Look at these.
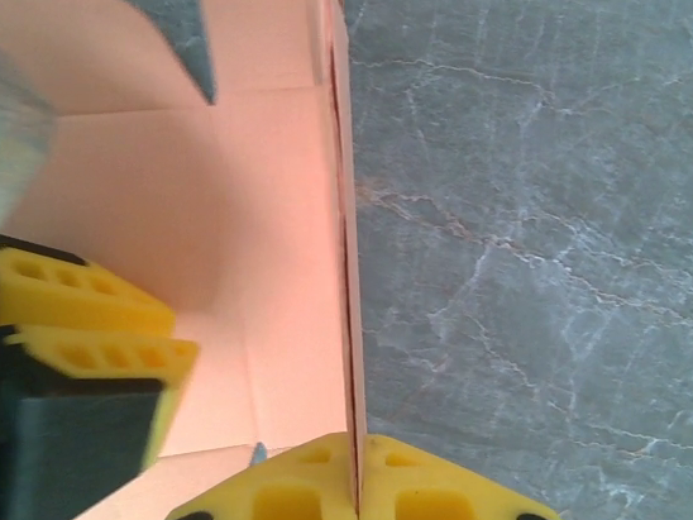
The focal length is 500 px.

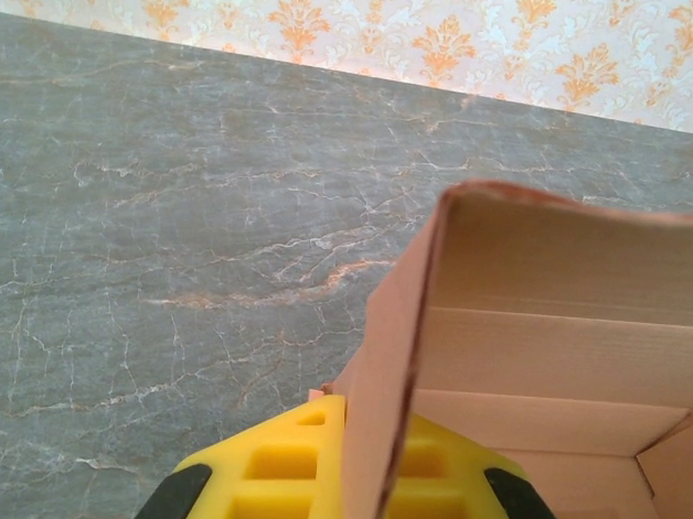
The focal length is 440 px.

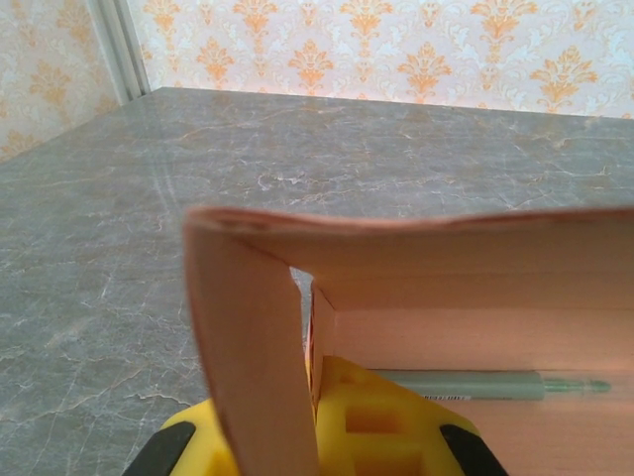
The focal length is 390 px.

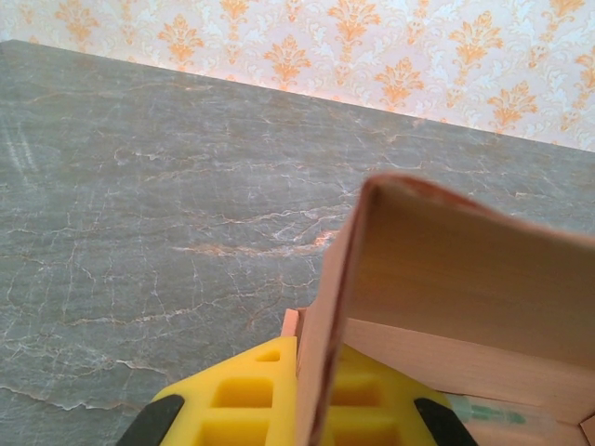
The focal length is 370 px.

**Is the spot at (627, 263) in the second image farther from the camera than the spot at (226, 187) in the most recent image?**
nope

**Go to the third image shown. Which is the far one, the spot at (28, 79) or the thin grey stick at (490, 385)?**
spot at (28, 79)

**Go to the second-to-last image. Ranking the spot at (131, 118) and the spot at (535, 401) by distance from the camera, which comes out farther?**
spot at (131, 118)

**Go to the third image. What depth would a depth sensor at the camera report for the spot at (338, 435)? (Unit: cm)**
6.1

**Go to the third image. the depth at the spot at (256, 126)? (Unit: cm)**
42.9

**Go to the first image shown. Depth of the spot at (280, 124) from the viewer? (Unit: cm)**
18.6

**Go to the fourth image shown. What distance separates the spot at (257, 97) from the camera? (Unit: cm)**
44.7

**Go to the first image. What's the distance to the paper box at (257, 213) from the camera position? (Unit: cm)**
19.2

